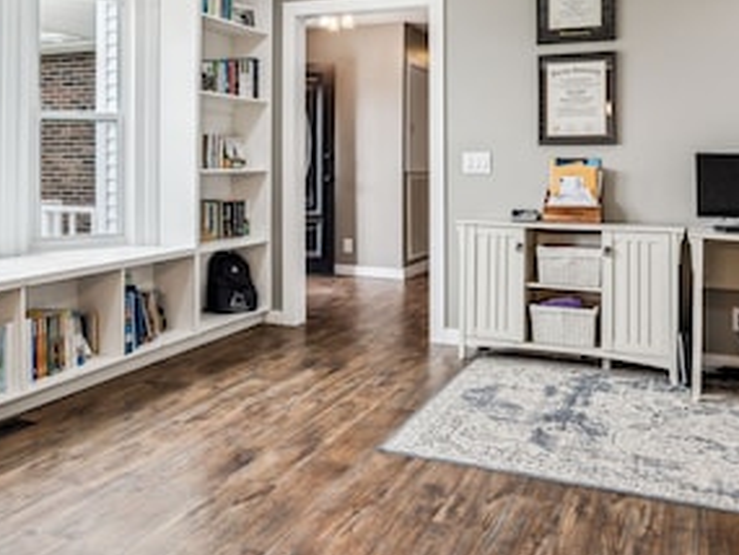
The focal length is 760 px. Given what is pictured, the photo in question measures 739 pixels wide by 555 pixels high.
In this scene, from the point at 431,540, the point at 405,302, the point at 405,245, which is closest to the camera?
the point at 431,540

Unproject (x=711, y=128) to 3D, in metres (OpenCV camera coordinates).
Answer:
(1.81, -0.80, 3.92)

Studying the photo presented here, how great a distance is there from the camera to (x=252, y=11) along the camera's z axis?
4833mm

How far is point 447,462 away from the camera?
2848 millimetres

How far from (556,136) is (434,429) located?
193cm

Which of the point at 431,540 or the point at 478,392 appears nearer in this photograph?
the point at 431,540

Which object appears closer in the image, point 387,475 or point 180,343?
point 387,475

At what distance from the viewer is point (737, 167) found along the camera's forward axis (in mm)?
3753

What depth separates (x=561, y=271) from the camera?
4026mm

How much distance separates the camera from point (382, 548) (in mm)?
2247

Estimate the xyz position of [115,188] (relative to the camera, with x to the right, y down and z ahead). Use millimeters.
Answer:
(-1445, -524, 4285)

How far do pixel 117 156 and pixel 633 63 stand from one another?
293 centimetres

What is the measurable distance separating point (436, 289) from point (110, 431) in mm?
2153

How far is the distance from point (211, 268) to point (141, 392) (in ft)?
4.25

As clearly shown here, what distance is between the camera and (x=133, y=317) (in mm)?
3987

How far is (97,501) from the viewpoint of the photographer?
253 centimetres

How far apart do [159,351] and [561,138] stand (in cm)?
250

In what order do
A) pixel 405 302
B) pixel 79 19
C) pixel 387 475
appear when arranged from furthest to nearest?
1. pixel 405 302
2. pixel 79 19
3. pixel 387 475

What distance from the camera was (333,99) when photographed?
23.5ft

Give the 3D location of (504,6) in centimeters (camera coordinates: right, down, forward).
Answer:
(79, -159, 426)

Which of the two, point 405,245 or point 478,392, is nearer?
point 478,392

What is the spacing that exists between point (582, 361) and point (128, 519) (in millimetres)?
2592

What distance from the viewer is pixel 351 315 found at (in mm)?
5485
